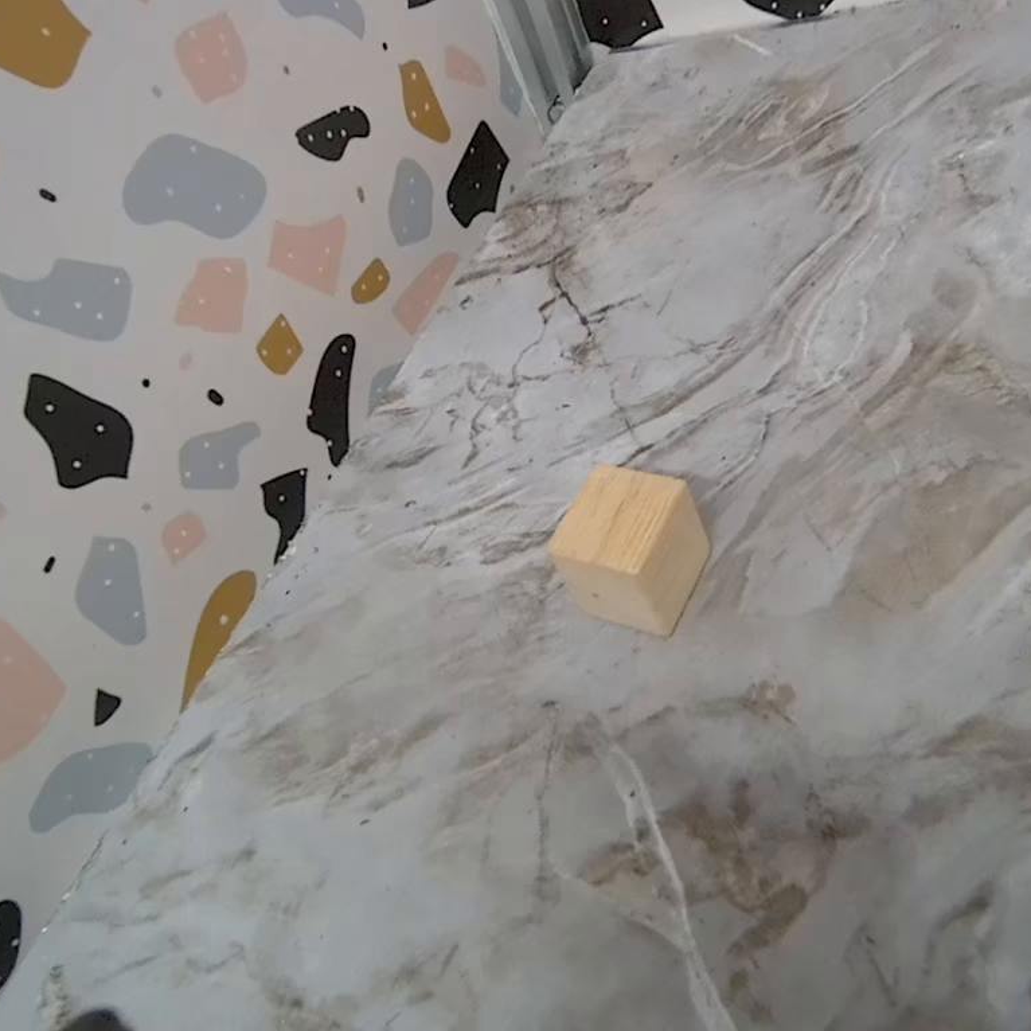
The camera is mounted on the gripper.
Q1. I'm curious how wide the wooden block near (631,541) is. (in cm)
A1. Close to 3.9 cm.

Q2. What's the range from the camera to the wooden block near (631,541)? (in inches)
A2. Somewhere near 9.2 in.

